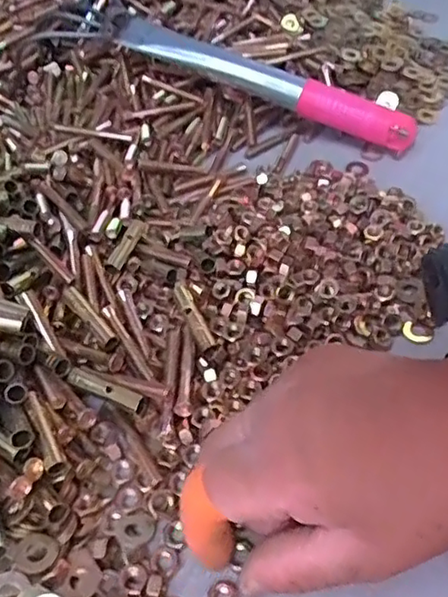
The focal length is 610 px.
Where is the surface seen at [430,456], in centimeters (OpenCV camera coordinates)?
(7.1, 5.4, 21.0)

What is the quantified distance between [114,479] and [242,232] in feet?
0.528

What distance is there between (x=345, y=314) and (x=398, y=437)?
0.125 meters

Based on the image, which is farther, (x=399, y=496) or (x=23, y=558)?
(x=23, y=558)

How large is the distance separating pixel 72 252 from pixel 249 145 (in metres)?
0.169

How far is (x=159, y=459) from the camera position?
11.40 inches

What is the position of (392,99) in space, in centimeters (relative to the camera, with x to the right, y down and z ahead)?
(12.8, -15.2, 45.4)

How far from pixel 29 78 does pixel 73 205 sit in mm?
166

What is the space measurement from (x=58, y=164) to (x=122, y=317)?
0.129 m

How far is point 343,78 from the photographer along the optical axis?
1.557 ft

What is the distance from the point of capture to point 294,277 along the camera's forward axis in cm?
34.5

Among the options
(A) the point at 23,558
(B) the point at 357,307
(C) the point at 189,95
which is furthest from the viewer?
(C) the point at 189,95

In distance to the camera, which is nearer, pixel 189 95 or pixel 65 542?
pixel 65 542

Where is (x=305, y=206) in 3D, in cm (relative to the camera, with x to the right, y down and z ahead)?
(5.2, -5.8, 38.3)

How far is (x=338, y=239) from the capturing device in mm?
358

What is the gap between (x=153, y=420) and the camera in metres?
0.306

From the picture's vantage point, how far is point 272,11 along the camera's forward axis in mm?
516

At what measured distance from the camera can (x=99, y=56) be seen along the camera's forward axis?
1.692 ft

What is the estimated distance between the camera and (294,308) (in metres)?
0.338

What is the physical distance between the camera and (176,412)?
0.299 metres

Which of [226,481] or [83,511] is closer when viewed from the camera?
[226,481]

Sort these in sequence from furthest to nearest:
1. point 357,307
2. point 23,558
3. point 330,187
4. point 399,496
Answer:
point 330,187
point 357,307
point 23,558
point 399,496

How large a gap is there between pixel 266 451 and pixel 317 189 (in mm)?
219
